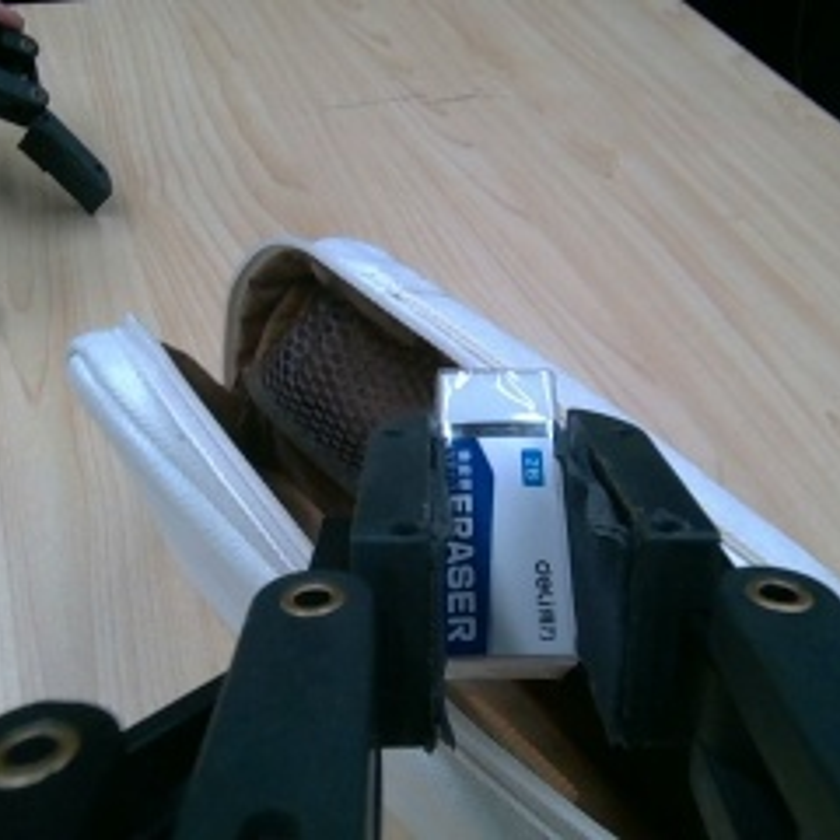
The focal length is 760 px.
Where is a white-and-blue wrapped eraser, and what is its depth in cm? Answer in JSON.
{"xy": [505, 523], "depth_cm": 8.8}
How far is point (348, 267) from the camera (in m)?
0.179
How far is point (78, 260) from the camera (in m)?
0.324
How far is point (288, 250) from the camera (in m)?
0.193
